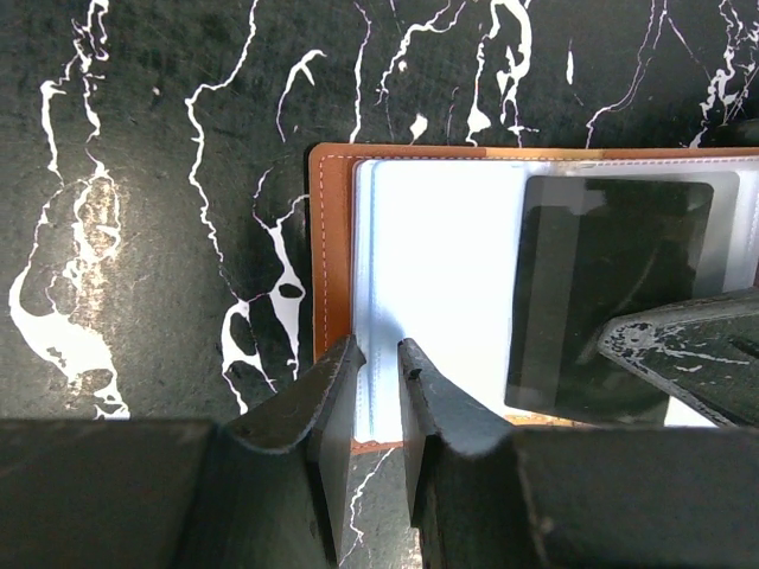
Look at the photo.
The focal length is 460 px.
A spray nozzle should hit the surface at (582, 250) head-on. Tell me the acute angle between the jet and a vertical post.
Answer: 30 deg
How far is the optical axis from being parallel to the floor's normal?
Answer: 22 deg
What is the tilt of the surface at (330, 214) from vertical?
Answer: 79 deg
